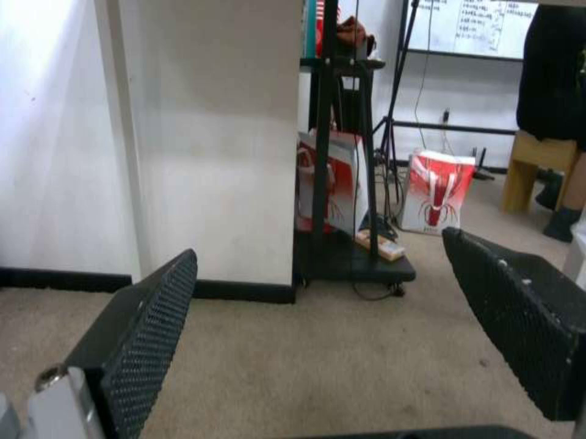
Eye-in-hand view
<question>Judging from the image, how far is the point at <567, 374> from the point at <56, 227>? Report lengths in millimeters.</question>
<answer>1117 millimeters.</answer>
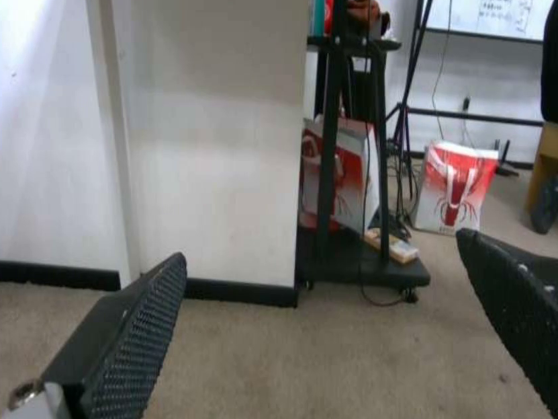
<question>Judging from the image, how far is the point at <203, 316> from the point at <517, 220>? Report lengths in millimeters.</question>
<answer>1701 millimeters.</answer>
